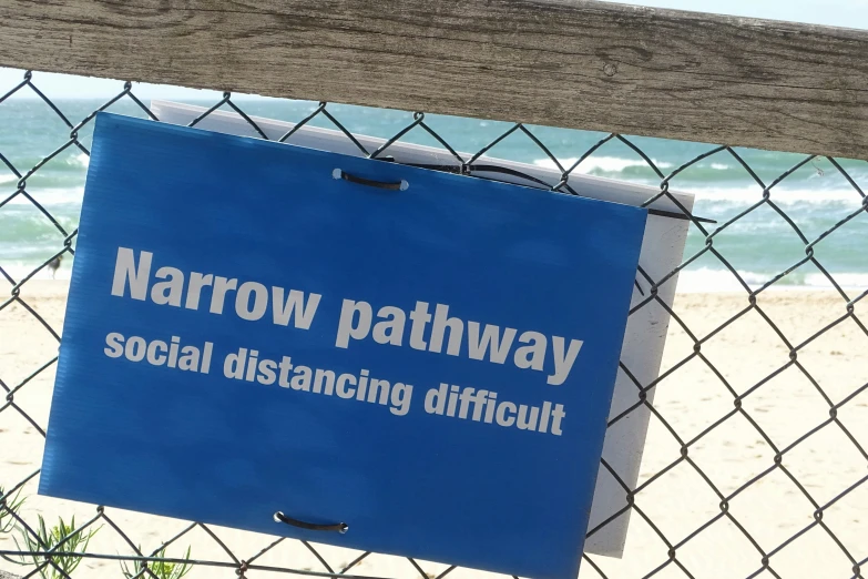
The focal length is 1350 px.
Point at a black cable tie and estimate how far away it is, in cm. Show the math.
Location: (310, 525)
Opposite edges: (274, 518), (348, 529)
Size in the image = sqrt((348 - 274)^2 + (529 - 518)^2) = 75 px
Real size: about 5.6 cm
Depth = focal length * real size / size in the image = 1350 * 5.6 / 75 = 100.8 cm
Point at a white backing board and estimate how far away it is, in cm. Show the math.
Location: (639, 323)
Opposite edges: (155, 101), (652, 389)
Size in the image = sqrt((652 - 155)^2 + (389 - 101)^2) = 574 px
Real size: about 43.4 cm
Depth = focal length * real size / size in the image = 1350 * 43.4 / 574 = 102.1 cm
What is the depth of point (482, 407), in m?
0.99
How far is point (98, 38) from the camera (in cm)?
91.9
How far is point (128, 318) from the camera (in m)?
0.98
